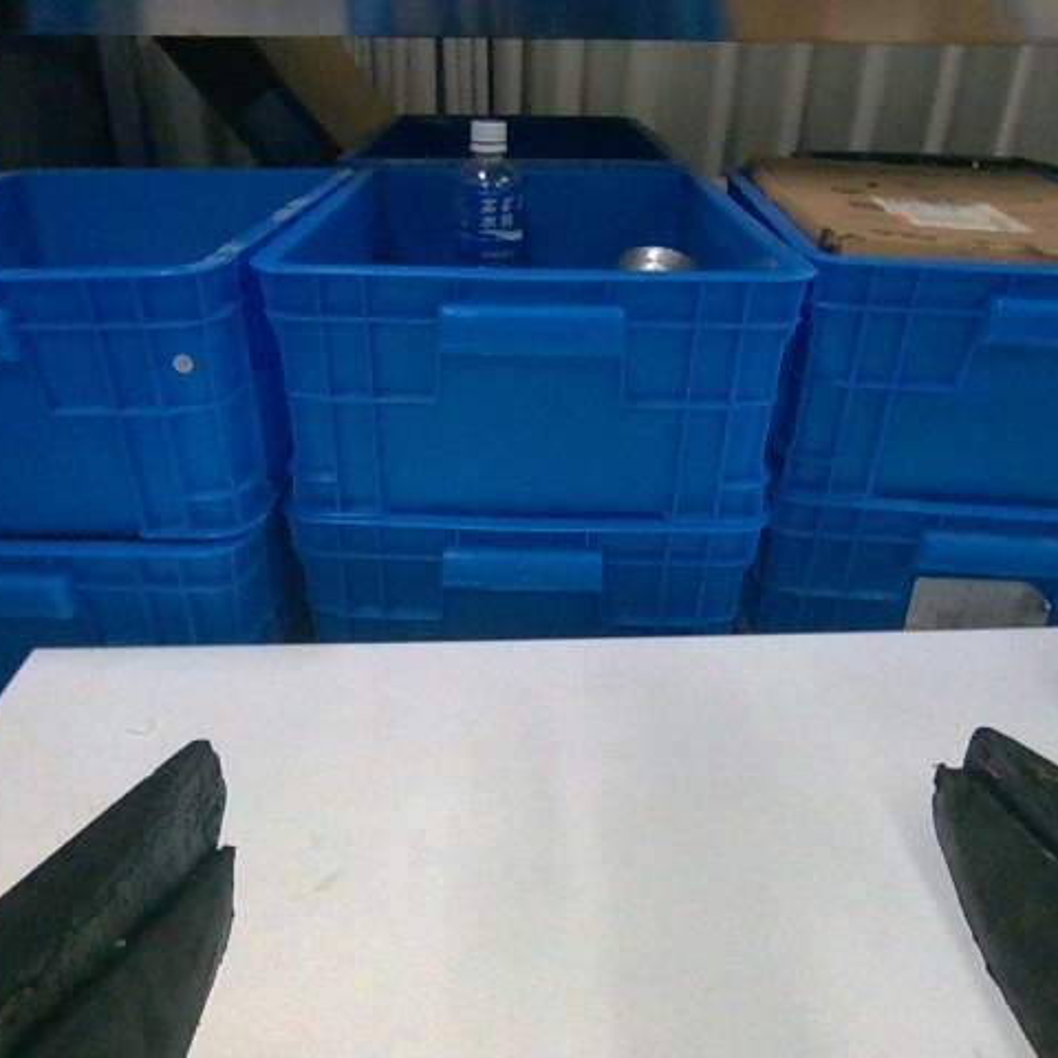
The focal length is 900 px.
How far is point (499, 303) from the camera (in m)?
0.49
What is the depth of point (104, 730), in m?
0.47
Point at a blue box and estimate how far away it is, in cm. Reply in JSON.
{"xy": [556, 386], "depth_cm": 51.6}
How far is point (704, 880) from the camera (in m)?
0.39
